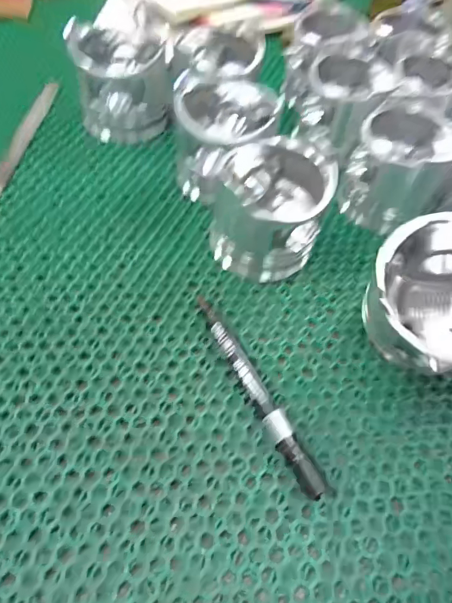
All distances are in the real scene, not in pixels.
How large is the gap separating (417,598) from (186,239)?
305 mm

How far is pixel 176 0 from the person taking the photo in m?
0.56

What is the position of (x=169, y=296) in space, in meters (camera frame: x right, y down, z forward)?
(-0.046, -0.004, 0.346)

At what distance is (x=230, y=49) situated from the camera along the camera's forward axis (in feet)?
1.46

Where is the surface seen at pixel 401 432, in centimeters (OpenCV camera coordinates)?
(12.5, 9.4, 30.0)

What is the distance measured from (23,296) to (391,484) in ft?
1.00

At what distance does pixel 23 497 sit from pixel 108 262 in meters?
0.19

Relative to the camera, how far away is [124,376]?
30.5 centimetres

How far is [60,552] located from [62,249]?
230 mm

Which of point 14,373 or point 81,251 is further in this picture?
point 81,251

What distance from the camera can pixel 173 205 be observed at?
40.5 cm

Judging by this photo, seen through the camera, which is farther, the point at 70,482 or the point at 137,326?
the point at 137,326

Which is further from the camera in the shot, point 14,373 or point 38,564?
point 14,373

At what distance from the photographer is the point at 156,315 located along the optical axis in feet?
1.10

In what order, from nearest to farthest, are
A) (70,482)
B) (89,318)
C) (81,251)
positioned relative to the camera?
(70,482)
(89,318)
(81,251)

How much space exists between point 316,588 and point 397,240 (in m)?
0.21

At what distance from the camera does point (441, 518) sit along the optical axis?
272 mm

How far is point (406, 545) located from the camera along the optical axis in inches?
10.29

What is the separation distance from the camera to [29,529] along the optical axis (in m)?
0.25

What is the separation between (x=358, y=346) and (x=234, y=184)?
165 mm

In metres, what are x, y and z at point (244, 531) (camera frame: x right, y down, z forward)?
(0.011, 0.142, 0.260)

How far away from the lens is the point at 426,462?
11.41 inches

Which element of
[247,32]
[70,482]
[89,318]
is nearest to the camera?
[70,482]
